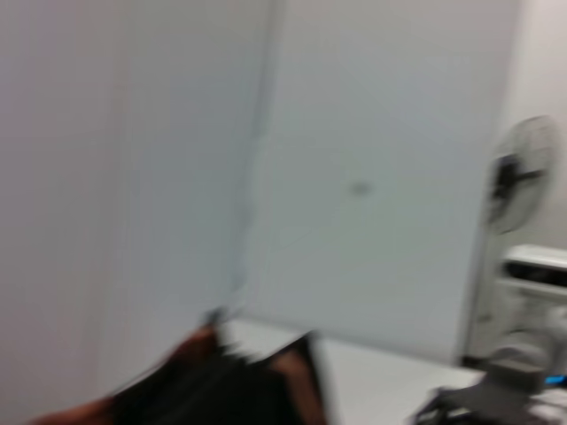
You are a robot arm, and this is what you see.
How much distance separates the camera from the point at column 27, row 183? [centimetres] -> 47.4 cm
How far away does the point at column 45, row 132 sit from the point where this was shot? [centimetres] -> 48.3 cm
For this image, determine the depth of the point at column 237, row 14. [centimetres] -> 74.3 cm
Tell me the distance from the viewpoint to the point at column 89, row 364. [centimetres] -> 59.9 cm
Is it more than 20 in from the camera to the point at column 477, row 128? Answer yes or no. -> yes
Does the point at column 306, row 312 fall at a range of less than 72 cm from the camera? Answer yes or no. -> no
